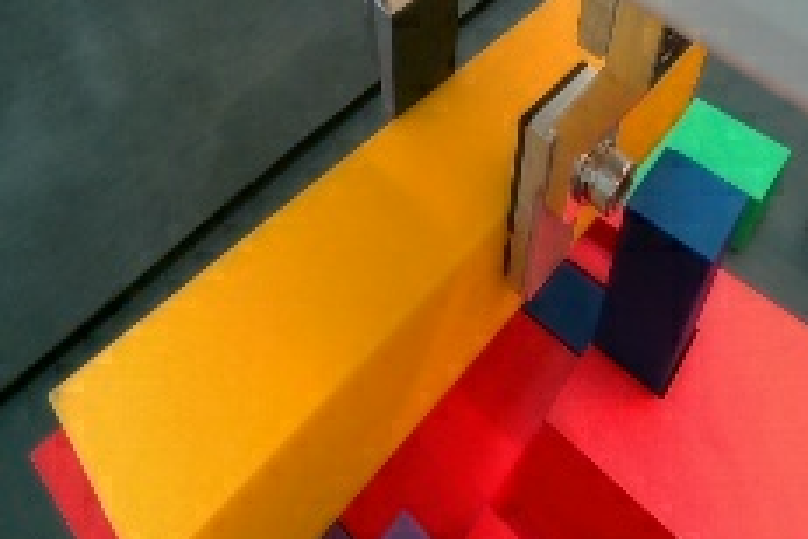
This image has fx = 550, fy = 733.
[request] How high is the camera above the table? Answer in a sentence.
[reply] The lens's height over the table is 230 mm.
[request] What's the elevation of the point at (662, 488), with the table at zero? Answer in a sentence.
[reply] Relative to the table, the height of the point at (662, 488) is 54 mm.
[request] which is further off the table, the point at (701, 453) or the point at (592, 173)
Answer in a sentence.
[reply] Of the point at (701, 453) and the point at (592, 173), the point at (592, 173) is higher.
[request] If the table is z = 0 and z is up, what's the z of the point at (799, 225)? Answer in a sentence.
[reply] The point at (799, 225) is 0 mm above the table.
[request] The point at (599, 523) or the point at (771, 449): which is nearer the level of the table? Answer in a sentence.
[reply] Of the point at (599, 523) and the point at (771, 449), the point at (599, 523) is lower.
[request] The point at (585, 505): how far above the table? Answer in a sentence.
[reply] Relative to the table, the height of the point at (585, 505) is 34 mm.
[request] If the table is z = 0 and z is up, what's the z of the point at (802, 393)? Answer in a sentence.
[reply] The point at (802, 393) is 54 mm above the table.
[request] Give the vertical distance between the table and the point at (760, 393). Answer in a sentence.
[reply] Relative to the table, the height of the point at (760, 393) is 54 mm.
